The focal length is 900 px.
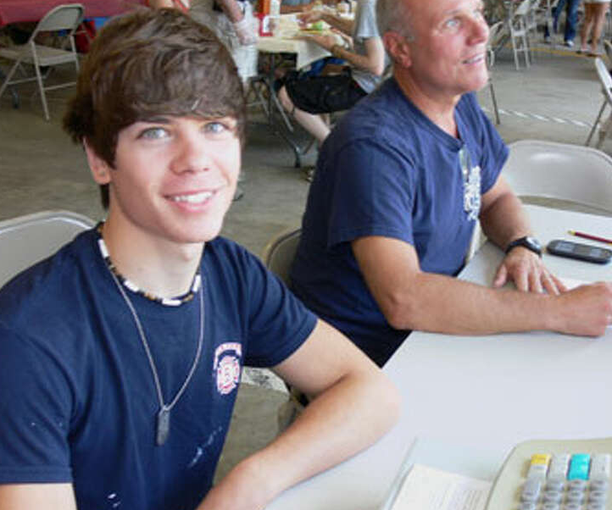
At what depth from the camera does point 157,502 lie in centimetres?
119

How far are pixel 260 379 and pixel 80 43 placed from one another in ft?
20.8

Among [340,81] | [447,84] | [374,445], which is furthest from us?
[340,81]

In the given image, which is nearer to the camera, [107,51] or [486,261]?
[107,51]

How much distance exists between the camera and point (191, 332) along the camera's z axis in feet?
3.87

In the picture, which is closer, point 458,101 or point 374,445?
point 374,445

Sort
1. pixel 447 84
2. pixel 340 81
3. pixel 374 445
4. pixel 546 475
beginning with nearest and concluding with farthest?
pixel 546 475
pixel 374 445
pixel 447 84
pixel 340 81

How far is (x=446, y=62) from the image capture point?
6.70 feet

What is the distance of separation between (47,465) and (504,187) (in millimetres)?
1640

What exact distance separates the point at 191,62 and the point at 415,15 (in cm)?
113

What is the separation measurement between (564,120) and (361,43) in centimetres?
281

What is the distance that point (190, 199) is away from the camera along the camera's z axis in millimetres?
1072

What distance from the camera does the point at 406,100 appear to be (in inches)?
80.6

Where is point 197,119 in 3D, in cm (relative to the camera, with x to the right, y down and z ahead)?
(-13, -16, 109)

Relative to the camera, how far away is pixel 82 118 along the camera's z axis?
1120 mm

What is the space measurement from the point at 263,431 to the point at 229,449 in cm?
16

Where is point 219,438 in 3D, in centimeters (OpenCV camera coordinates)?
(-12, 27, 129)

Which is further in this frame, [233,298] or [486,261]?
[486,261]

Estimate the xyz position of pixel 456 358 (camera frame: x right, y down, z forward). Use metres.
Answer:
(0.26, 0.18, 1.55)

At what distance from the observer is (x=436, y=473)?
3.78 feet

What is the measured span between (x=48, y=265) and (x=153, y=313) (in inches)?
5.6

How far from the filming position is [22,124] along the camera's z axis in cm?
639

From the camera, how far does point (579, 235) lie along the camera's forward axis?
218cm
